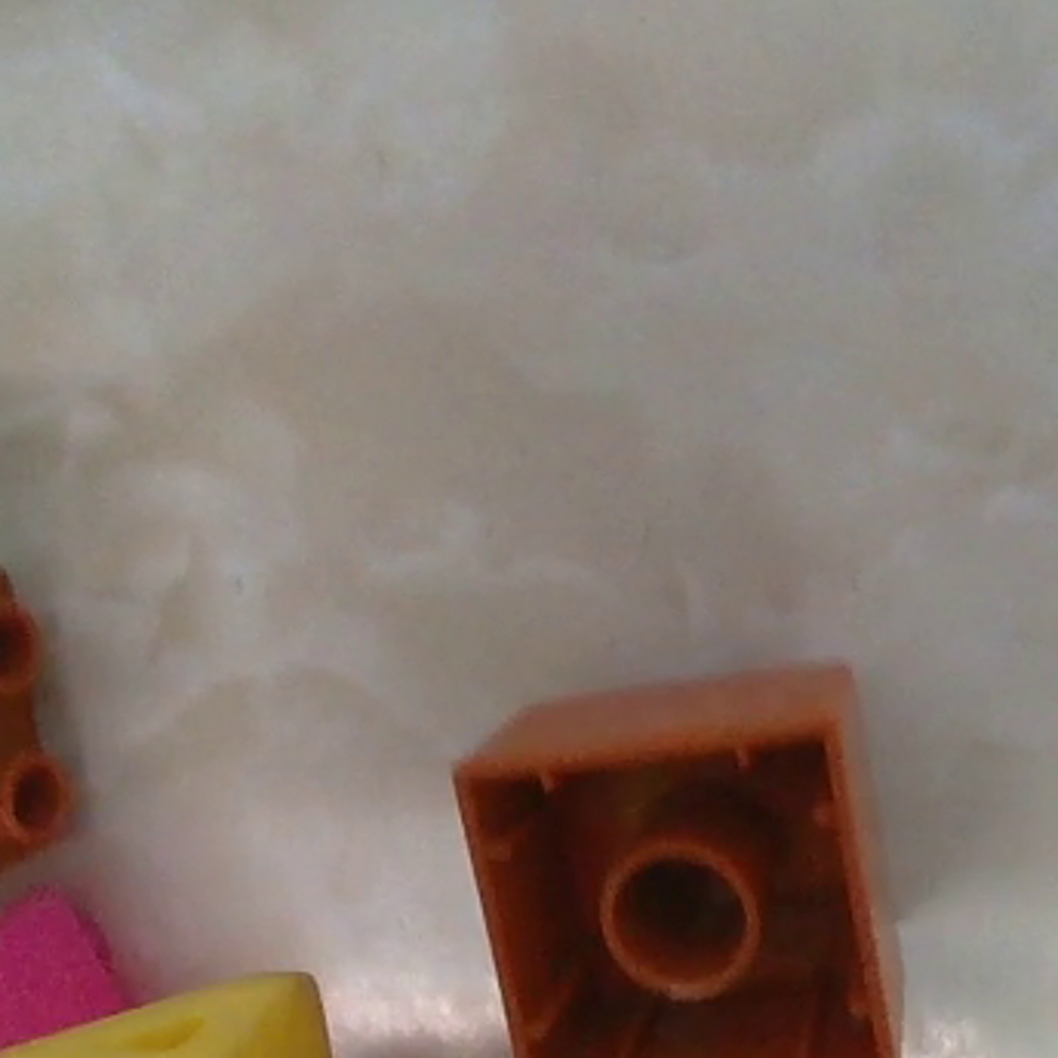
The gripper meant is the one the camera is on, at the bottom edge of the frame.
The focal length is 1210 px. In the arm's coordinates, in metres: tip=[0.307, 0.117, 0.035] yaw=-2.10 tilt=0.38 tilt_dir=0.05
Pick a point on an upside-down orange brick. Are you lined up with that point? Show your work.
Upside-down orange brick: pixel (684, 893)
Going straight down, the gripper lands at: (727, 977)
Error right in the image: about -0.006 m
Error up in the image: about 0.004 m
Image right, in the arm's axes = (cos(yaw), sin(yaw)) = (cos(-2.10), sin(-2.10)) = (-0.505, -0.863)
Image up, in the arm's axes = (-sin(yaw), cos(yaw)) = (0.863, -0.505)
Move = error right * image right + error up * image up = -0.006 * (-0.505, -0.863) + 0.004 * (0.863, -0.505) = (0.006, 0.003) m
Goal = tip + move = (0.307, 0.117) + (0.006, 0.003) = (0.313, 0.120) m
Length of the move = sqrt(0.006^2 + 0.003^2) = 0.007 m
Lined up (within 0.02 m)? 0.007 < 0.02, so yes
